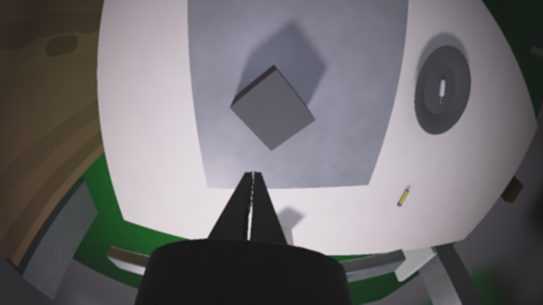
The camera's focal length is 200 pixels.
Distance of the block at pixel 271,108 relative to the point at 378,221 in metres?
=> 0.382 m
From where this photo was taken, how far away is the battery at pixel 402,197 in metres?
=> 0.358 m
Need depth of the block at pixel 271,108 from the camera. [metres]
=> 0.208 m
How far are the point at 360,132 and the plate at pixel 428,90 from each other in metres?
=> 0.142 m
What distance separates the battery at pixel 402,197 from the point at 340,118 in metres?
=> 0.252 m
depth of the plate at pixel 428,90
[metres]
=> 0.239 m
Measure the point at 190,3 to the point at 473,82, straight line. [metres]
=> 0.491 m
